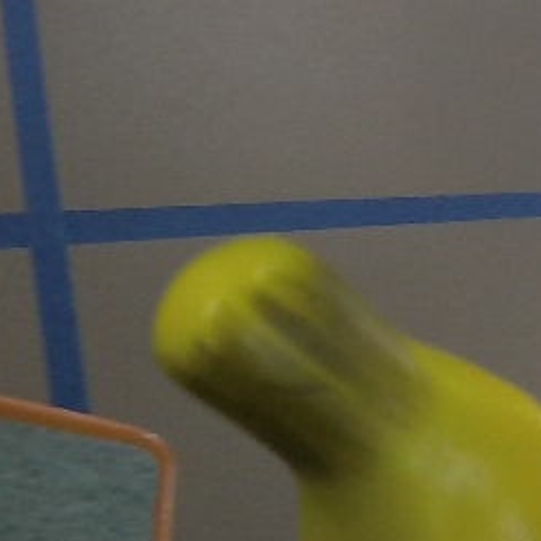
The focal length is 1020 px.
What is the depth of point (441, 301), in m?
0.352
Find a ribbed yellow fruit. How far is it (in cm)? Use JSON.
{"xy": [456, 535], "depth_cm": 13.5}
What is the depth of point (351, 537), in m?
0.139
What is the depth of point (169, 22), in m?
0.333
